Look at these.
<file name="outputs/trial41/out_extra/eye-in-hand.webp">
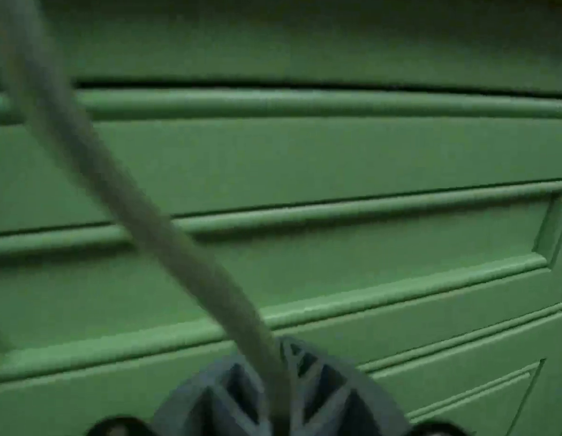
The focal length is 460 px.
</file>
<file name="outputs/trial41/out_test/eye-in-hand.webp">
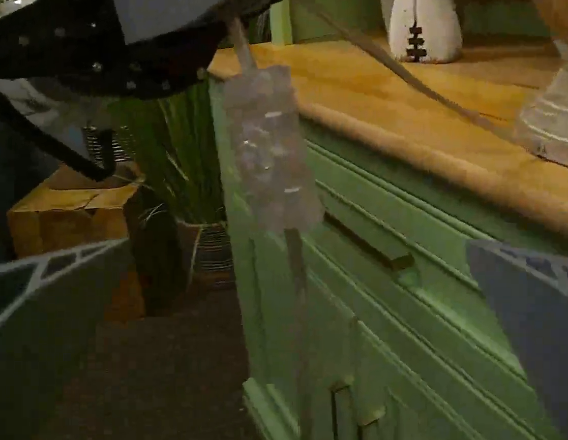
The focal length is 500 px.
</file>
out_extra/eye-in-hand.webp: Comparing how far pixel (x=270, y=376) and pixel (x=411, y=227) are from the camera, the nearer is pixel (x=270, y=376).
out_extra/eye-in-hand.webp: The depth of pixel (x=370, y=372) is 21.9 cm.
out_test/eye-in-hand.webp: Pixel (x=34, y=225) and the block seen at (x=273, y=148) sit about 138.7 cm from each other.
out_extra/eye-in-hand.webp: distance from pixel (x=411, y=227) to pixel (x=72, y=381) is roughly 14.4 cm
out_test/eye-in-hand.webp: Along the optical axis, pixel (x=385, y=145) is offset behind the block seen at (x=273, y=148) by 17.8 cm.
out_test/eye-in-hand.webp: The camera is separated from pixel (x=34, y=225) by 138.1 cm.
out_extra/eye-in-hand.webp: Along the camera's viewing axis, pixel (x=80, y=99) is 11.6 cm out.
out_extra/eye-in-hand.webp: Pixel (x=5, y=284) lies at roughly 13.4 cm from the camera.
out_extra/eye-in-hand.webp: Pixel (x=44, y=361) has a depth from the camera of 14.7 cm.
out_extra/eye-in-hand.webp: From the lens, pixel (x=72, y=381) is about 15.2 cm away.
